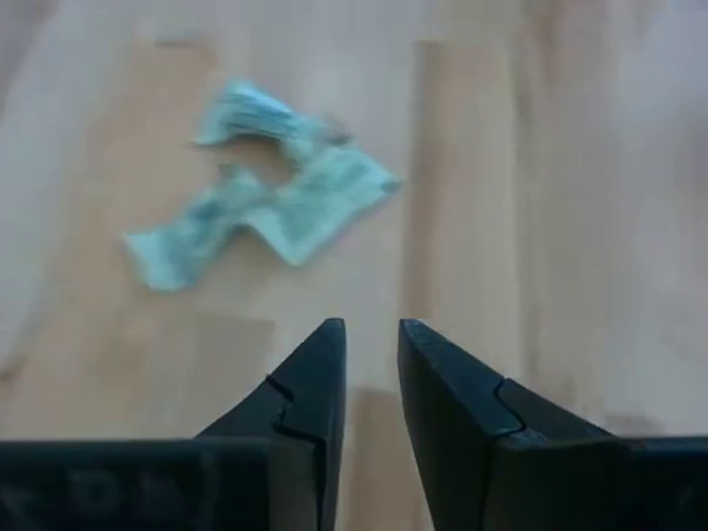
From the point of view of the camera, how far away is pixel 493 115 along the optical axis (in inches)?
7.99

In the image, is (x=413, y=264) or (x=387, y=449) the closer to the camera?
(x=387, y=449)

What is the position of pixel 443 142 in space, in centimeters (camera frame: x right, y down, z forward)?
(3.6, -5.0, 19.8)

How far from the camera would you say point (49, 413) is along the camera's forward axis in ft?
0.516

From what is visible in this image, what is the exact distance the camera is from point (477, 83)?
0.686 ft

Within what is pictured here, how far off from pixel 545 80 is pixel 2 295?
0.235 metres

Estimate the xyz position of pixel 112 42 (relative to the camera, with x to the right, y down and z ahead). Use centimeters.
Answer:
(-11.2, -10.4, 21.7)

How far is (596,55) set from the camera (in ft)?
0.706

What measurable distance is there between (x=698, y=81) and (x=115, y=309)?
256 mm

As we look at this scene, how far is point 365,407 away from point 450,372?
88mm

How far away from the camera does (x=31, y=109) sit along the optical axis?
20.3 centimetres

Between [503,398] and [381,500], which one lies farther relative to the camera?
[381,500]

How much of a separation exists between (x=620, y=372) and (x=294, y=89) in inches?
6.58

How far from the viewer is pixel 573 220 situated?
0.609 ft

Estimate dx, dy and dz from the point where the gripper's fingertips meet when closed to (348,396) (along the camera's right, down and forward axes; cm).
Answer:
(-0.8, 2.6, 5.2)

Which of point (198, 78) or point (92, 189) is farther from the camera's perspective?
point (198, 78)

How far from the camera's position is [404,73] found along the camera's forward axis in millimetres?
211

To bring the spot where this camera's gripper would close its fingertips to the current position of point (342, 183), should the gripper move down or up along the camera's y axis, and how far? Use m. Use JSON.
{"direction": "up", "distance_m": 0.049}

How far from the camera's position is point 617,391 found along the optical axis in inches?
6.40

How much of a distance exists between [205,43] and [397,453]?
0.629ft

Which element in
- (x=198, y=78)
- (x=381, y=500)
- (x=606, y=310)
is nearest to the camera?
(x=381, y=500)

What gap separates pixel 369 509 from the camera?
149 millimetres

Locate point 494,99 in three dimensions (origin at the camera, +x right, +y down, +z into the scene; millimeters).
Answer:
(60, -71, 206)

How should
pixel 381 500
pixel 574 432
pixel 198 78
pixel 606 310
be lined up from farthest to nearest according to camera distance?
pixel 198 78 > pixel 606 310 > pixel 381 500 > pixel 574 432

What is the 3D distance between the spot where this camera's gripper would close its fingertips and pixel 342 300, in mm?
65

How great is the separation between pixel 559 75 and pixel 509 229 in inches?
3.14

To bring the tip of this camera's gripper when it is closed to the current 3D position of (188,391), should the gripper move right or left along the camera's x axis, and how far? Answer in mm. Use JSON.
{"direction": "left", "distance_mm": 63}
